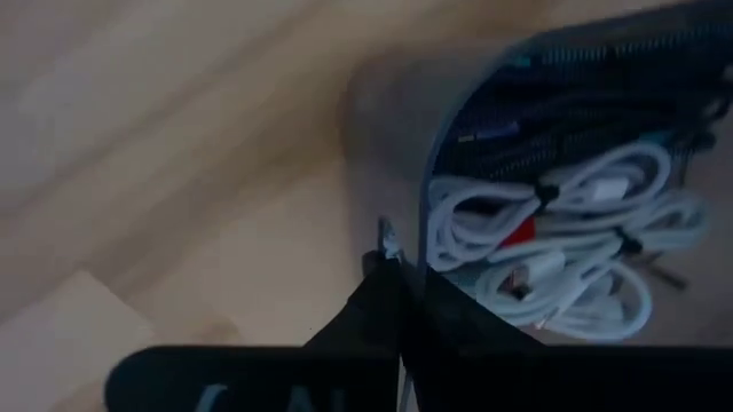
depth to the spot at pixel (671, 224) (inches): 6.3
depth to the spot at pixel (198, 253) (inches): 6.3
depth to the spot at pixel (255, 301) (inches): 6.9
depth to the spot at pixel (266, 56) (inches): 5.4
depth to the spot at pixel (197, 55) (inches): 5.2
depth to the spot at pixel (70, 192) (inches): 5.4
